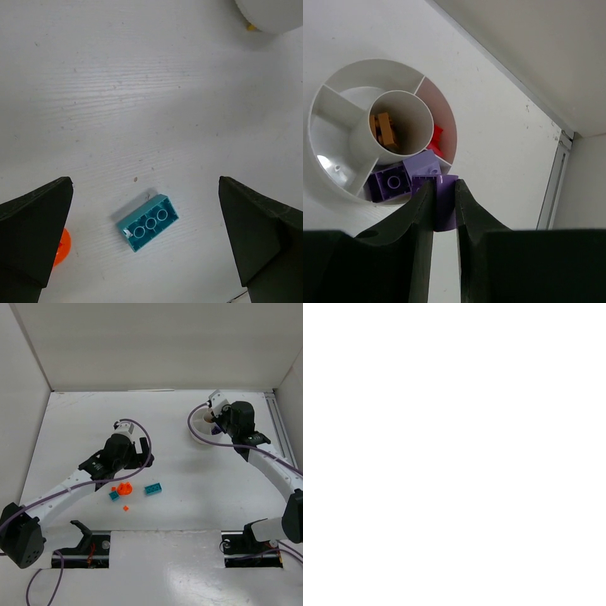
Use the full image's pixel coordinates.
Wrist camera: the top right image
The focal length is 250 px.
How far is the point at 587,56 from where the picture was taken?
43.0 centimetres

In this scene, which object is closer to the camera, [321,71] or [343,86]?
[343,86]

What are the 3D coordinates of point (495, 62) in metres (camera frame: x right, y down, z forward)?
(0.080, -0.172, 0.481)

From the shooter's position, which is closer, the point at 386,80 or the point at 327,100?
the point at 327,100

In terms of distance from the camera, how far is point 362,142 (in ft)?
0.759

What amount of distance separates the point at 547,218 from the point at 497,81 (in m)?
0.292

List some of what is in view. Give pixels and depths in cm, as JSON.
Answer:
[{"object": "purple brick", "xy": [445, 205], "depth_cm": 13.9}, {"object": "dish", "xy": [322, 104], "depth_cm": 24.1}]

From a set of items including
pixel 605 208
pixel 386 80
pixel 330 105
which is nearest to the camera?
pixel 330 105

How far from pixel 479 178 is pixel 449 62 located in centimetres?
19.9

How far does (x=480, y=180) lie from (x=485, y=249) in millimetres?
379

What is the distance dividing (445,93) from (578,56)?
248 mm

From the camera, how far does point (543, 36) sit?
432 millimetres

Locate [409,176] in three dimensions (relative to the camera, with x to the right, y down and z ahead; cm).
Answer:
(-4.4, 2.4, 24.2)

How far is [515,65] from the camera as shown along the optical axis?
0.502 m

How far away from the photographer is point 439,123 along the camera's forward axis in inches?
11.93

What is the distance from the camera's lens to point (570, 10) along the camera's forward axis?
37.7 cm

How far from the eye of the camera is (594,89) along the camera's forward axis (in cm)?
48.2

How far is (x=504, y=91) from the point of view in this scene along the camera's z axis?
0.477 m
